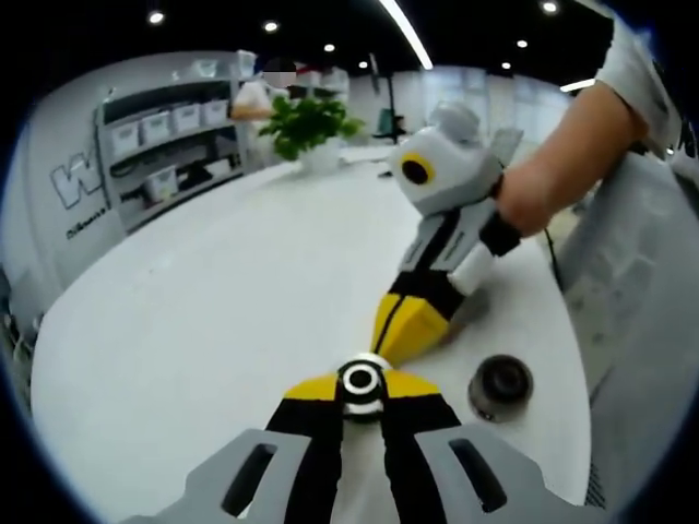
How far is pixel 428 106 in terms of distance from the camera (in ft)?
12.128

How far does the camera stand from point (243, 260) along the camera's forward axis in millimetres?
291

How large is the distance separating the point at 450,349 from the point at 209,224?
0.541 metres

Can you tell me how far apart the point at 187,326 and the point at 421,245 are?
0.242m

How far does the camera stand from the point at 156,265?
0.317 metres

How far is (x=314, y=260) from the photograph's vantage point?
273mm

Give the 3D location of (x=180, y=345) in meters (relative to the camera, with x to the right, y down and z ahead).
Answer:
(-0.168, 0.074, 0.166)

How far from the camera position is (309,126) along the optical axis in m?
0.638

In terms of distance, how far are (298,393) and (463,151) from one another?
17.4cm

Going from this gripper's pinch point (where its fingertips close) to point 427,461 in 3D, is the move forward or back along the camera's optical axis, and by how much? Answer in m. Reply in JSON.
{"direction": "back", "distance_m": 0.071}

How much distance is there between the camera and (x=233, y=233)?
1.270 ft

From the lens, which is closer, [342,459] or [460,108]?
[342,459]

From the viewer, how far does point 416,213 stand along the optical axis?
1.217 ft

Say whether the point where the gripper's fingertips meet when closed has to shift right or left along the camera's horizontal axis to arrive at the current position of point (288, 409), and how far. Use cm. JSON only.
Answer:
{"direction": "left", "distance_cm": 2.9}

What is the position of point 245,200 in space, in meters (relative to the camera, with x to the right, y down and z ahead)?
(-0.320, -0.196, 0.595)

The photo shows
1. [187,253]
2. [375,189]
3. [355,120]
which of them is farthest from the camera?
[355,120]

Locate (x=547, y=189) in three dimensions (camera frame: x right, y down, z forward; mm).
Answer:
(158, -65, 135)

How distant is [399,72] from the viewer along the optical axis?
3.536 metres

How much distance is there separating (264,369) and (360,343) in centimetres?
7.5

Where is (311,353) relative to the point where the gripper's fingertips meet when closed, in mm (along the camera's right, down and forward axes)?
(-36, 4, 46)

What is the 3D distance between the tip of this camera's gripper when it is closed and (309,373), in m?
0.049

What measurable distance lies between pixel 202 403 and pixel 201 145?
2876mm

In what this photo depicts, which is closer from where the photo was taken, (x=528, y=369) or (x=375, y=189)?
(x=528, y=369)

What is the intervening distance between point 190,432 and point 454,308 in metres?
0.201

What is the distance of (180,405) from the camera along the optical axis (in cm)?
11.5

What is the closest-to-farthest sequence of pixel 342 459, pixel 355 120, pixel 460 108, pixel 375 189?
pixel 342 459, pixel 460 108, pixel 375 189, pixel 355 120

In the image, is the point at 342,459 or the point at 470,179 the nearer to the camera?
the point at 342,459
